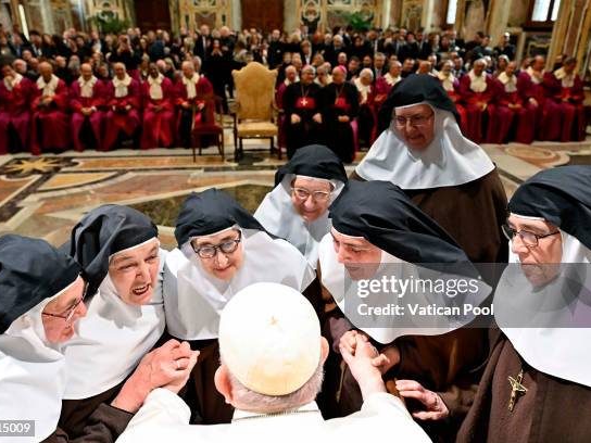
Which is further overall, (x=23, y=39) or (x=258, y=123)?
(x=23, y=39)

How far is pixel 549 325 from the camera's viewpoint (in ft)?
4.64

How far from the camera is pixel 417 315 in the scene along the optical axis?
1733 mm

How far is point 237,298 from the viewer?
1.17 m

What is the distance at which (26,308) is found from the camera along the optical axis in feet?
4.04

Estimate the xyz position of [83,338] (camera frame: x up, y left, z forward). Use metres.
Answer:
(-0.45, 0.82, 1.64)

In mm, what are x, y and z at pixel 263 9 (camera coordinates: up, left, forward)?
(9544, 1447, 19313)

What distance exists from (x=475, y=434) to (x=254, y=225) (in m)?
1.24

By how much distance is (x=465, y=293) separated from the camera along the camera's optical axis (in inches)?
67.9

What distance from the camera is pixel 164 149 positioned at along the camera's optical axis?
8522 millimetres

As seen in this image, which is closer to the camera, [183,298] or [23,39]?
[183,298]

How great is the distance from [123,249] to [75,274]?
12.5 inches

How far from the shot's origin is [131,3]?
1949 centimetres

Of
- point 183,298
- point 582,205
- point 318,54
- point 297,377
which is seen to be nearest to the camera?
point 297,377

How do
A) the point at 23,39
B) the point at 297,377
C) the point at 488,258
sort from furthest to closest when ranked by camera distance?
the point at 23,39
the point at 488,258
the point at 297,377

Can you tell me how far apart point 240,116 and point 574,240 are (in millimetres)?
7895

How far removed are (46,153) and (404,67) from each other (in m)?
7.52

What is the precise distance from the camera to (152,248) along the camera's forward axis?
1791 mm

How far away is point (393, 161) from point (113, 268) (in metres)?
1.85

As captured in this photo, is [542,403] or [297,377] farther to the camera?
[542,403]

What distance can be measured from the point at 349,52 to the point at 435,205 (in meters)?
11.1

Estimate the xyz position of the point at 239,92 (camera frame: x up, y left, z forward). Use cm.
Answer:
(252, 110, 841)

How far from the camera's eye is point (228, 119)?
10.6 metres
